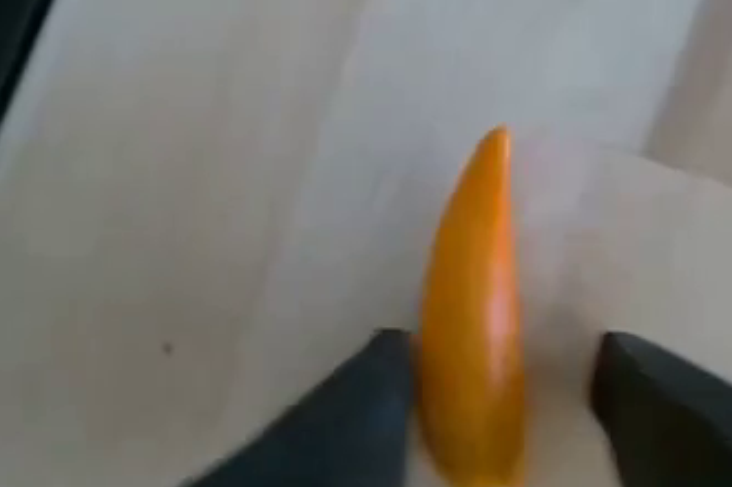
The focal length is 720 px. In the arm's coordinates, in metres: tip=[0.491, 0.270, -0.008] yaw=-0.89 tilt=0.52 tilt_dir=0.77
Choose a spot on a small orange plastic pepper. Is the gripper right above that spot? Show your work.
Small orange plastic pepper: at (474, 337)
Going straight down, the gripper lands at: (523, 361)
Gap right in the image ≈ -0.007 m
Gap up in the image ≈ 0.003 m
Image right, in the arm's axes = (cos(yaw), sin(yaw)) = (cos(-0.89), sin(-0.89)) = (0.629, -0.777)
Image up, in the arm's axes = (-sin(yaw), cos(yaw)) = (0.777, 0.629)
Move = gap right * image right + gap up * image up = -0.007 * (0.629, -0.777) + 0.003 * (0.777, 0.629) = (-0.002, 0.007) m
Target = tip + move = (0.491, 0.270) + (-0.002, 0.007) = (0.489, 0.277) m
Length of the move = sqrt((-0.002)^2 + 0.007^2) = 0.007 m
Lined up (within 0.02 m)? 0.007 < 0.02, so yes
